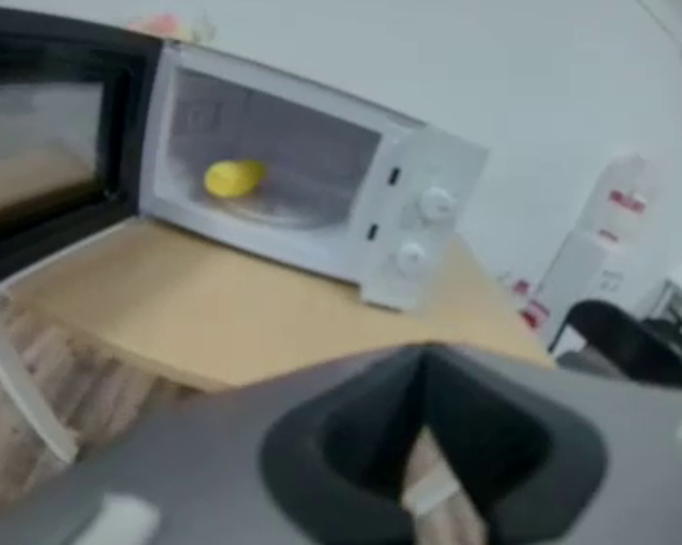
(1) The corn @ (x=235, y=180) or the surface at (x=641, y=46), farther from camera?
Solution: The surface at (x=641, y=46) lies farther out.
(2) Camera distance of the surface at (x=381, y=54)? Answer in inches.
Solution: 34.0 inches.
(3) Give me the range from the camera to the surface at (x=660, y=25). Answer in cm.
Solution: It's about 52.1 centimetres away.
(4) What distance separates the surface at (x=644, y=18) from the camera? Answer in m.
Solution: Approximately 0.532 metres.
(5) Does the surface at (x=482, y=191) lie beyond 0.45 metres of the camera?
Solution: yes
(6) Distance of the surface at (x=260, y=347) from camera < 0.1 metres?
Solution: no
